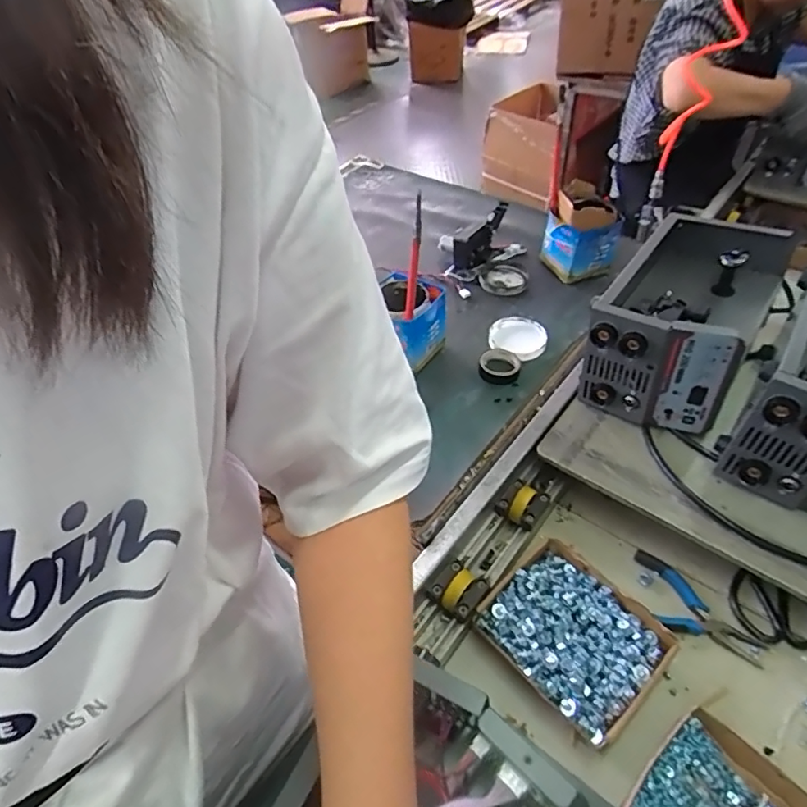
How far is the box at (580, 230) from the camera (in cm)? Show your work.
Edge pixels: (568, 193), (568, 284)
Actual size ≈ 15.6 cm
Apparent size = 284 - 193 = 91 px
Focal length ≈ 540 px
Depth = focal length · actual size / apparent size = 540 · 15.6 / 91 = 92.6 cm
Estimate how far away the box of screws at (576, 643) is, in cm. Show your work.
Edge pixels: (512, 570), (642, 702)
Actual size ≈ 20.4 cm
Apparent size = √((642 - 512)² + (702 - 570)²) = 185 px
Depth = focal length · actual size / apparent size = 540 · 20.4 / 185 = 59.5 cm
